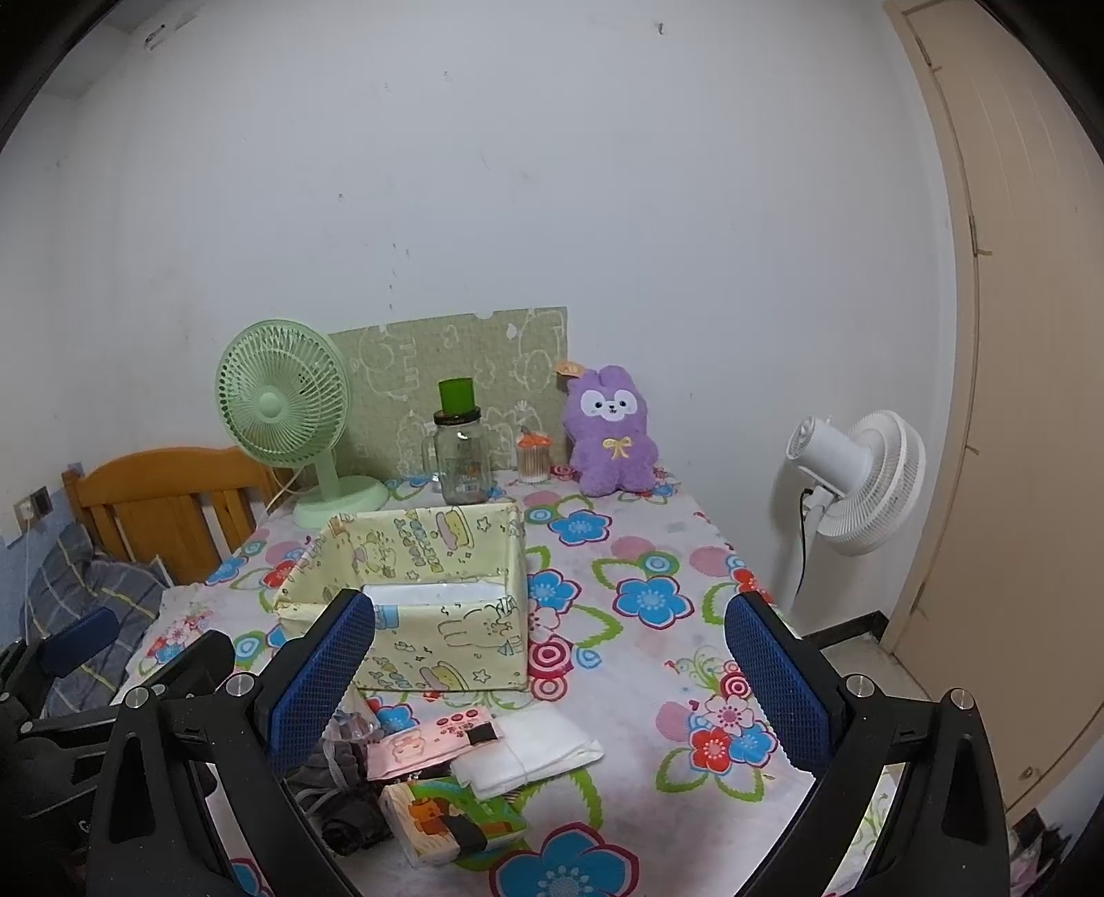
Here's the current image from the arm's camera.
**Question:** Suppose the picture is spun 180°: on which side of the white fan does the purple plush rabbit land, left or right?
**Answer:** Right

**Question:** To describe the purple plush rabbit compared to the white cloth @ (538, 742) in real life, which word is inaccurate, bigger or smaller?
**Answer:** Smaller

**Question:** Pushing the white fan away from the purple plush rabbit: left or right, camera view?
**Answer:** Right

